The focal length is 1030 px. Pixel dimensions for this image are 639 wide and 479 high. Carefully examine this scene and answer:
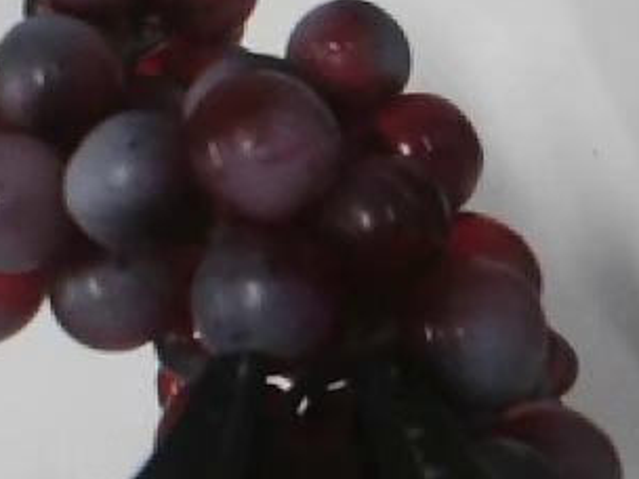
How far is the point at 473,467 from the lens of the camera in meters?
0.094

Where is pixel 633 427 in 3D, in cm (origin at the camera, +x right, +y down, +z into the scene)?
(9.5, 5.7, 32.3)

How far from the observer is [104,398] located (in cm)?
38.2

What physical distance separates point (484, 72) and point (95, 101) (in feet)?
0.726

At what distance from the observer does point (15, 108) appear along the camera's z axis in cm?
14.1

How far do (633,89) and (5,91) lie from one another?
0.237 m

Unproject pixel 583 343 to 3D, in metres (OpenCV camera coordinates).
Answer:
(0.082, 0.032, 0.329)

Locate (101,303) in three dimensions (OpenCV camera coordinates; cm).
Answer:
(-3.0, 0.9, 14.1)

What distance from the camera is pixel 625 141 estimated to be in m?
0.328

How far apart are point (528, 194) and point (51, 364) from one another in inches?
7.37

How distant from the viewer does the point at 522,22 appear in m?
0.341

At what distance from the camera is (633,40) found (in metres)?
0.329

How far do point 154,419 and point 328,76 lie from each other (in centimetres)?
25.0

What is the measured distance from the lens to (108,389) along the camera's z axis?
0.382m

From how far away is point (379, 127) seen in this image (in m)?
0.151

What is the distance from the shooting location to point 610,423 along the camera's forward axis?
1.067 feet
